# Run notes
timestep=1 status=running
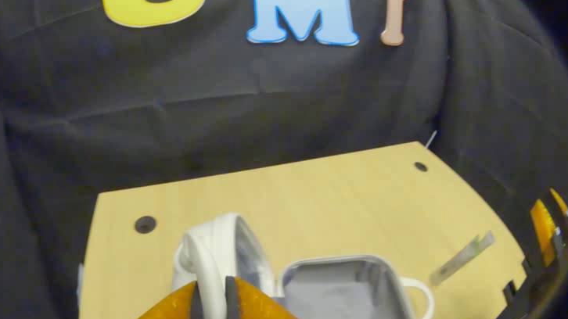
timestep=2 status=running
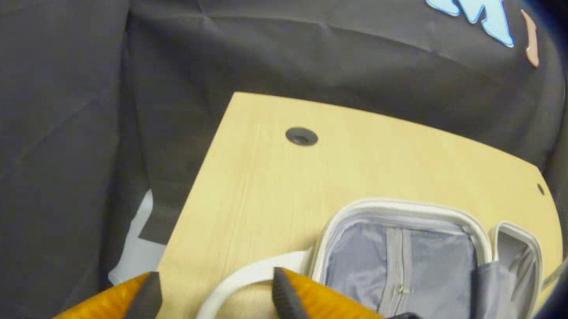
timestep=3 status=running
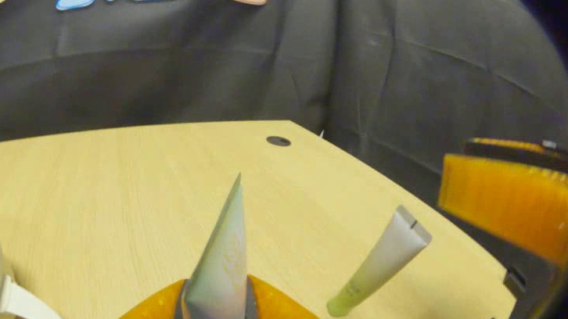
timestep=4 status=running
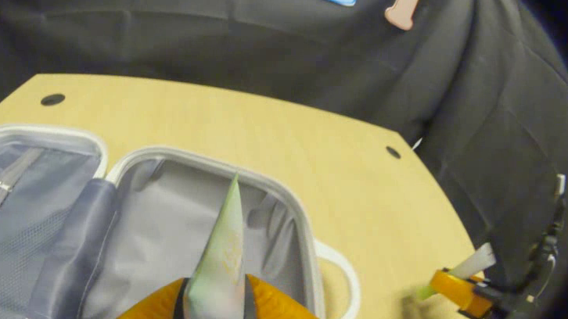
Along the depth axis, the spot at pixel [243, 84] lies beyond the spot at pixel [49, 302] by 31.6 inches.
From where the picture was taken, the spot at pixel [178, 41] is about 28.5 inches away.
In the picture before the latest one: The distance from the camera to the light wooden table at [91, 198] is 10.8 inches.
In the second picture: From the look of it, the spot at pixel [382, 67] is 28.5 inches from the camera.
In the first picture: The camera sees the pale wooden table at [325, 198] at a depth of 29.6 inches.
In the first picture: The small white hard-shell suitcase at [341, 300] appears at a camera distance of 17.9 inches.
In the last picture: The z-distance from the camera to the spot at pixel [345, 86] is 39.4 inches.
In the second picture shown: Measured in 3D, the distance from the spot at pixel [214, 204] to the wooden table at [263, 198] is 2.9 inches.
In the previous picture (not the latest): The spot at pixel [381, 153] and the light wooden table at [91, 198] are 36.6 inches apart.
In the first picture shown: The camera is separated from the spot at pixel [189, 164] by 37.5 inches.
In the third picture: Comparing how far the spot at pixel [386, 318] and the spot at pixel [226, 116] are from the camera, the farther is the spot at pixel [226, 116].
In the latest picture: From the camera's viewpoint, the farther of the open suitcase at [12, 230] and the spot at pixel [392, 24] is the spot at pixel [392, 24].
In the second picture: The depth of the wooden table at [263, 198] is 14.8 inches.
